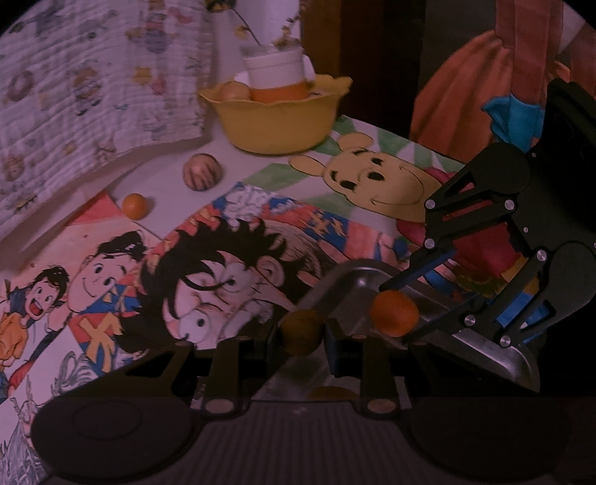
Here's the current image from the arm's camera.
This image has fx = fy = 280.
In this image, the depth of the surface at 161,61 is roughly 10.0 inches.
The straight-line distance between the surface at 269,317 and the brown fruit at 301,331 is 2.8 inches.
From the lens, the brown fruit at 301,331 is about 5.9 inches away.
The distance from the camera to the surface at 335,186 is 13.2 inches.
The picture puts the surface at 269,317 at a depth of 8.5 inches.
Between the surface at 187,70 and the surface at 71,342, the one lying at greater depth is the surface at 187,70.
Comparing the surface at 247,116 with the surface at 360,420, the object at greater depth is the surface at 247,116.
